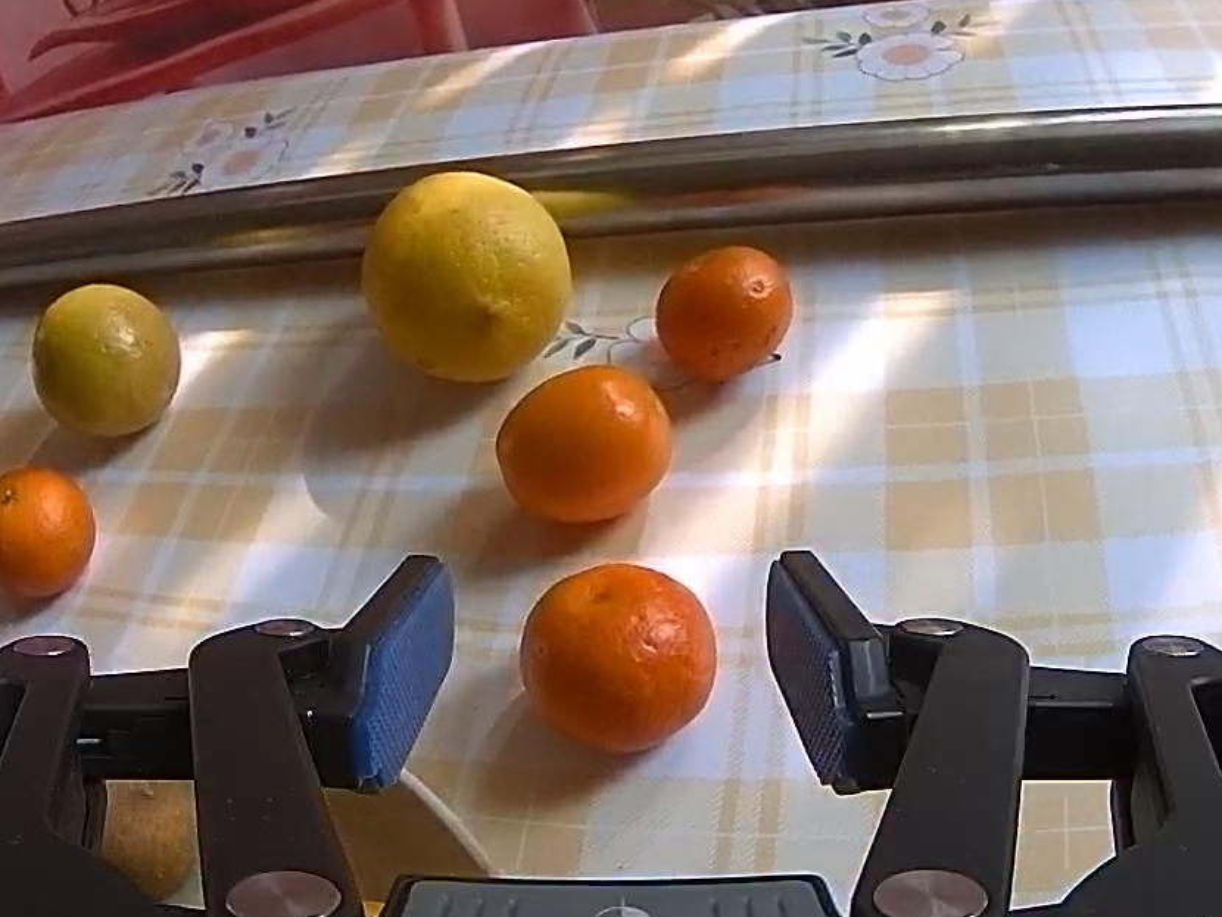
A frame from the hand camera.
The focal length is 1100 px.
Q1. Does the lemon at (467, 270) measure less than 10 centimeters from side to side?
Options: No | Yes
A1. Yes

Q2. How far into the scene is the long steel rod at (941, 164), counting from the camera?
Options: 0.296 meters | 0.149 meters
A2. 0.296 meters

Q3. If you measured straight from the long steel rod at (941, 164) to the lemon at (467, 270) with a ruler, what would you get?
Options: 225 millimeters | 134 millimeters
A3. 134 millimeters

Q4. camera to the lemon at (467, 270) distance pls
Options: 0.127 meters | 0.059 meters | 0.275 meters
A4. 0.275 meters

